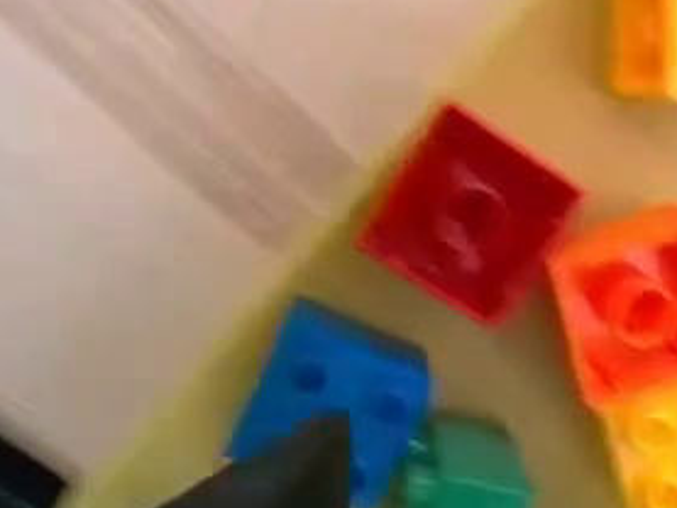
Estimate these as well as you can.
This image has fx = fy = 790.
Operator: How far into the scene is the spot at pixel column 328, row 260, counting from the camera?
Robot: Depth: 6.7 inches.
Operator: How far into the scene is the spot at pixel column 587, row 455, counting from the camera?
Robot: Depth: 7.0 inches.
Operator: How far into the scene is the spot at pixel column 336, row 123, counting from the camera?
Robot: Depth: 6.5 inches.
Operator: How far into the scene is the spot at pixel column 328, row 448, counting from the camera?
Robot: Depth: 3.5 inches.
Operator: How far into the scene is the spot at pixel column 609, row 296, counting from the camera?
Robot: Depth: 5.9 inches.
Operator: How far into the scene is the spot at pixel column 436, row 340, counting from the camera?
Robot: Depth: 6.8 inches.
